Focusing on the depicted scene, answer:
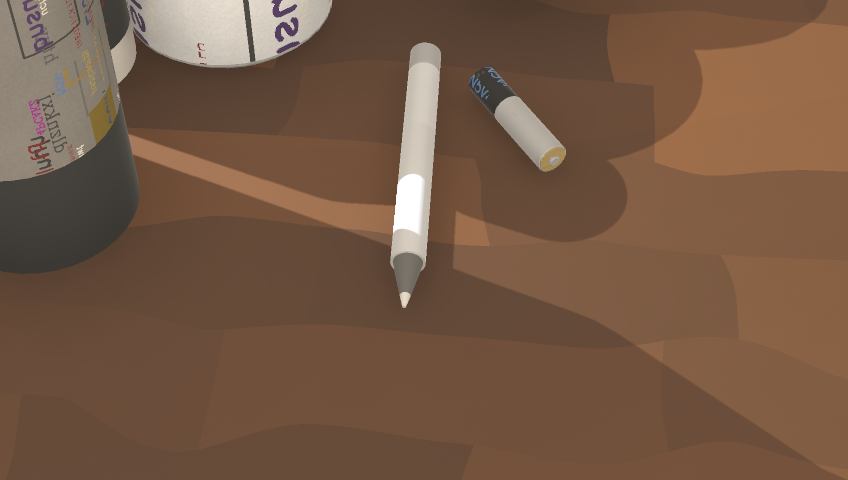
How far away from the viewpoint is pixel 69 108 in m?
0.385

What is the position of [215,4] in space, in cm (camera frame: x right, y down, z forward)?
(-6.8, -7.7, 45.8)

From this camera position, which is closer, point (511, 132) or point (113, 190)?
point (113, 190)

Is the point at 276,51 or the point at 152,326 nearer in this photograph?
the point at 152,326

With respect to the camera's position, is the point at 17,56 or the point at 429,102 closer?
the point at 17,56

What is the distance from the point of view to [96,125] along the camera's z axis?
39.8 cm

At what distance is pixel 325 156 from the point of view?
1.494 feet

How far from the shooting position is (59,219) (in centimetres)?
40.8

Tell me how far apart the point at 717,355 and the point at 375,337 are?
9.9 cm

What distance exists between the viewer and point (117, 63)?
47.4 centimetres

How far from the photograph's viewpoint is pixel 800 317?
0.411 metres

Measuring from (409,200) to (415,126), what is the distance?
3.3 centimetres

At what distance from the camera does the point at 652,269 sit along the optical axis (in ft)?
1.389

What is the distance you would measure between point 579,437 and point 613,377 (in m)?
0.023

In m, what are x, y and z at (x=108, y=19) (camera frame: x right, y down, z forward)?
(-0.104, -0.072, 0.460)

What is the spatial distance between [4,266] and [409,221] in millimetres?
122

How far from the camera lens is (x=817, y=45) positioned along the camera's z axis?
493 mm
